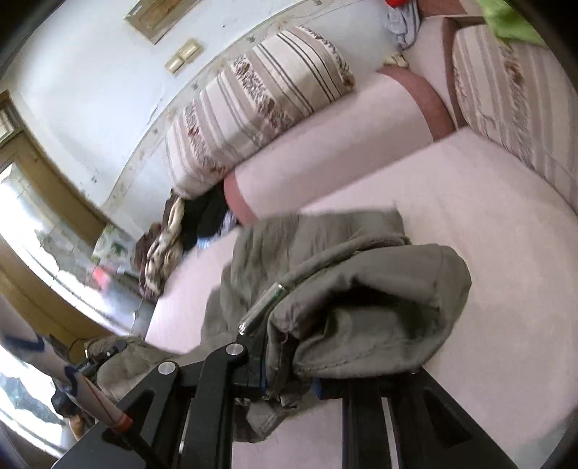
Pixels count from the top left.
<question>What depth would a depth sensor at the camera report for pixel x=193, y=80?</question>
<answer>Close to 665 mm.</answer>
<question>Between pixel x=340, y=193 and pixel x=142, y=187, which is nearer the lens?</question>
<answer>Pixel x=340, y=193, it seems.</answer>
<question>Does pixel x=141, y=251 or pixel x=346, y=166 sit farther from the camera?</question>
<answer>Pixel x=141, y=251, I'd say.</answer>
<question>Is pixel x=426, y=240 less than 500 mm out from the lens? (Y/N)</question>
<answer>Y.</answer>
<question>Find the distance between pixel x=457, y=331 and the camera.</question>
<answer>229 mm, roughly.</answer>
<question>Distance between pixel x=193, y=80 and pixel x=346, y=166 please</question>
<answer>Roughly 729 mm in a straight line.</answer>
